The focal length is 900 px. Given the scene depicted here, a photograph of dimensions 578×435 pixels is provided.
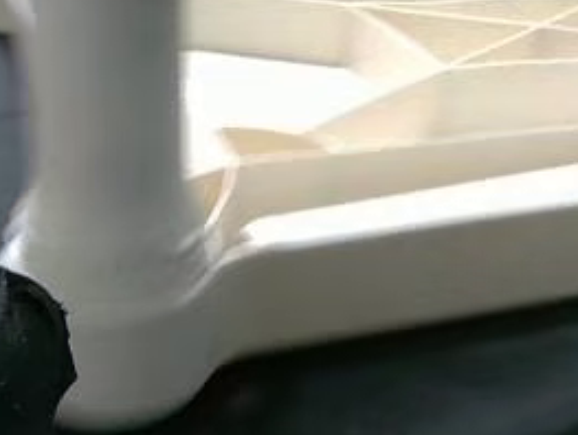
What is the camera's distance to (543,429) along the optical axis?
23.8cm

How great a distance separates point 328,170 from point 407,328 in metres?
0.054

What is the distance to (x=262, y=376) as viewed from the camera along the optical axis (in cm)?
25.0

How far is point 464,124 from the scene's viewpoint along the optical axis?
0.320 m

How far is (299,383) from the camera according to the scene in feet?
0.812

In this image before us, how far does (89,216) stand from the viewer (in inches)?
7.88

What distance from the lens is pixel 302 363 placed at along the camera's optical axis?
25.5cm

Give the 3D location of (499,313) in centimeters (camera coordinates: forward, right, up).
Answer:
(28.3, 6.7, -3.1)

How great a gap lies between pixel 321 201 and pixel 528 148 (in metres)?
0.073

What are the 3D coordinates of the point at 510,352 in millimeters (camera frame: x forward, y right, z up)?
(265, 66, -41)

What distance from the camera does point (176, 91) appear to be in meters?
0.195

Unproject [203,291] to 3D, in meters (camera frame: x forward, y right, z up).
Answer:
(0.220, -0.021, -0.019)

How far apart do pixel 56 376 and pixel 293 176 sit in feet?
0.544

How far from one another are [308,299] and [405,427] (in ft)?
0.142

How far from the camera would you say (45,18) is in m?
0.178

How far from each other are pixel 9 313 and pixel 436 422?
0.554 feet

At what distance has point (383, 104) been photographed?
307mm
